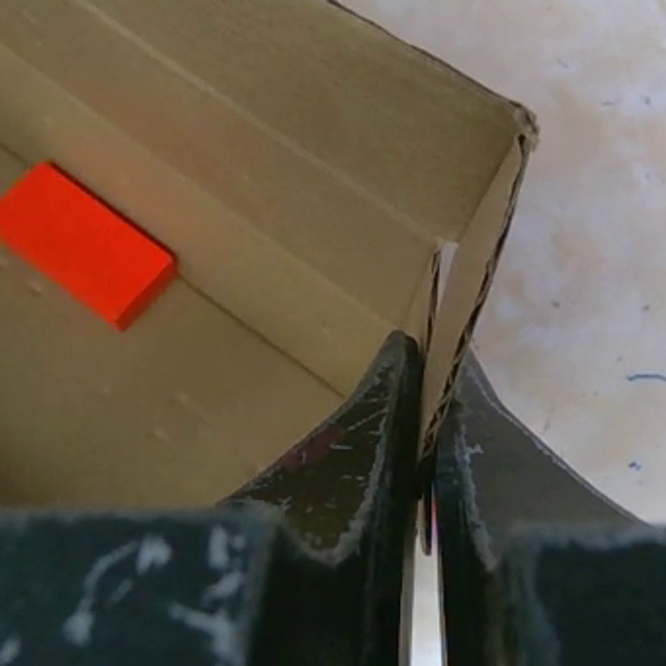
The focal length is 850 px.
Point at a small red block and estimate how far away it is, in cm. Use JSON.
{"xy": [63, 229], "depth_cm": 24.3}
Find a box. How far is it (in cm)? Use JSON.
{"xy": [51, 24], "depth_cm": 17.6}
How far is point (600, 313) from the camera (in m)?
0.267
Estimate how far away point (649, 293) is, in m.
0.268
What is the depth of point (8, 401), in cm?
23.9
